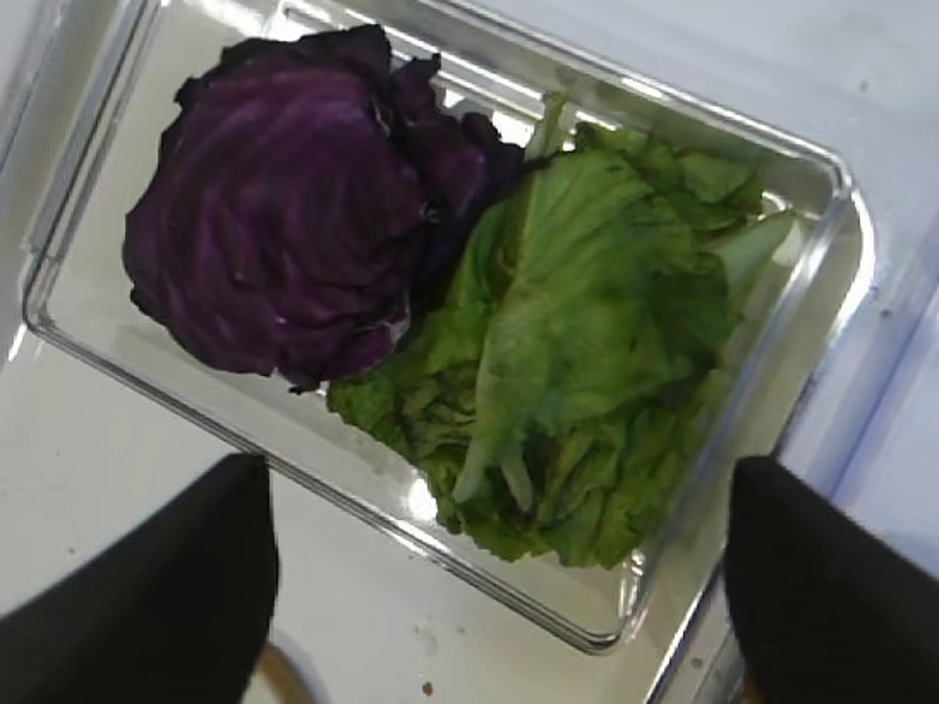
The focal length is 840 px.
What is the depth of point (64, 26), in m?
0.291
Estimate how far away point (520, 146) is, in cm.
25.8
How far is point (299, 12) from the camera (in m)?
0.276
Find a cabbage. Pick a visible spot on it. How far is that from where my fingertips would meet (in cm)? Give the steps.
Where the fingertips would meet: at (501, 520), depth ≈ 11.9 cm
Cabbage: at (284, 230), depth ≈ 22.6 cm
Ahead = object depth - fingertip depth = 22.6 - 11.9 = 10.7 cm
Right of the fingertips ≈ -5.9 cm
Down from the fingertips ≈ -4.8 cm
Straight-line distance = √(ahead² + right² + down²) = √(10.7² + (-5.9)² + (-4.8)²) = 13.1 cm
